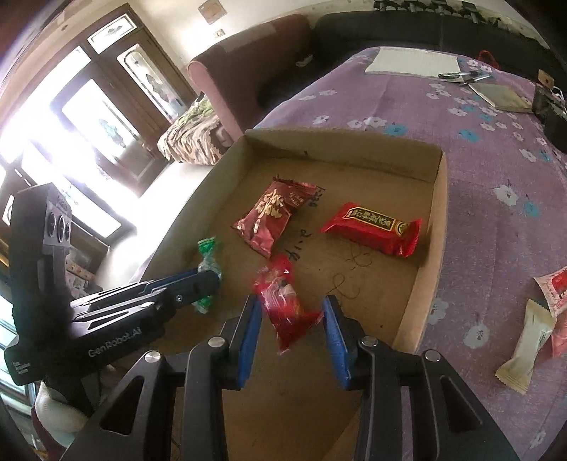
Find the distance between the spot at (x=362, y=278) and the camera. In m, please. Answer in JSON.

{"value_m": 0.137}

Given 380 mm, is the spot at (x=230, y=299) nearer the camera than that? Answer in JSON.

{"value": true}

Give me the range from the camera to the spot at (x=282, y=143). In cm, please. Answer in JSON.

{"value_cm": 20.8}

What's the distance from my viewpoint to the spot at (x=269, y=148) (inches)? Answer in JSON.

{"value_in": 8.7}

